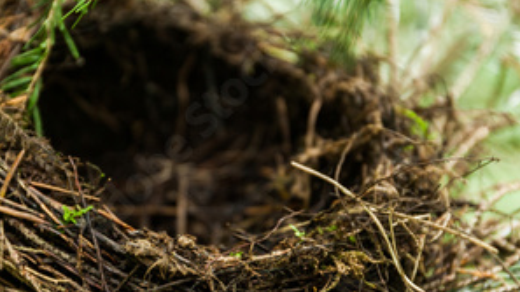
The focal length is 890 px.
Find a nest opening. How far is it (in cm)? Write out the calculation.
Position in the image: (200, 125)
Endpoints: (46, 79), (365, 173)
Span in the image = √((365 - 46)² + (173 - 79)²) = 333 px
Actual span ≈ 10.9 cm
Distance from the camera = focal length · actual span / span in the image = 890 · 10.9 / 333 = 29.1 cm
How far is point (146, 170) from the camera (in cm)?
30.7
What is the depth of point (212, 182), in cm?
30.1
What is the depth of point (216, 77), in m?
0.292
